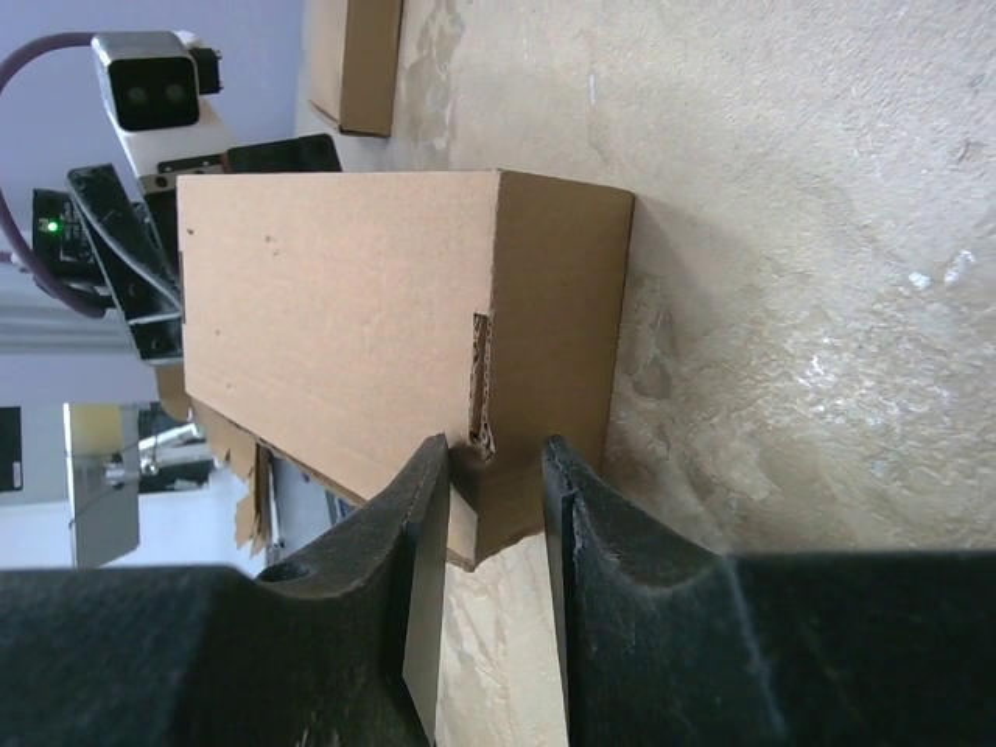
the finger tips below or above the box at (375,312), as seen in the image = below
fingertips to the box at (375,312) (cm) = 5.1
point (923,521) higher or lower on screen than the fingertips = lower
